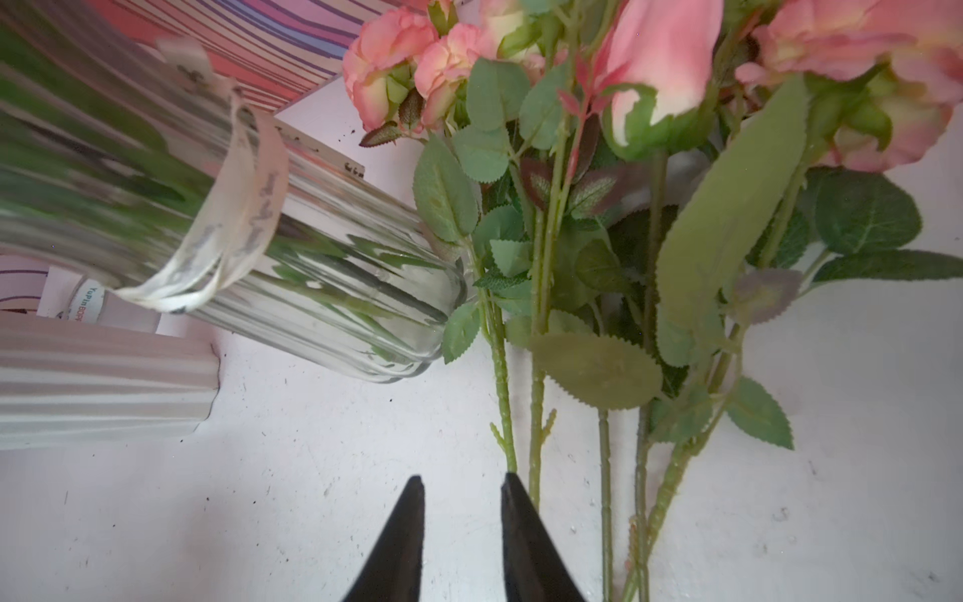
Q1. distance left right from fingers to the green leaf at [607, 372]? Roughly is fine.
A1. Right by 6 cm

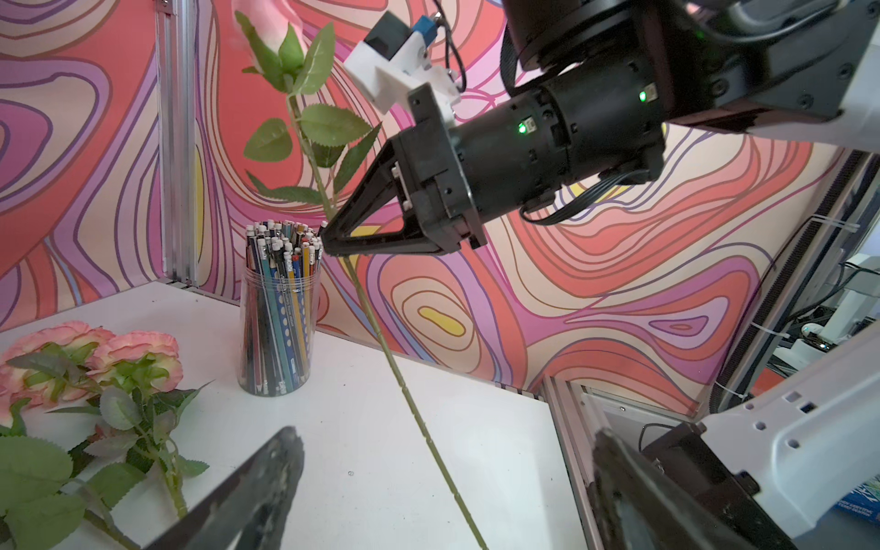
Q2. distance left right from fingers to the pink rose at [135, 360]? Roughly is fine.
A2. Left by 31 cm

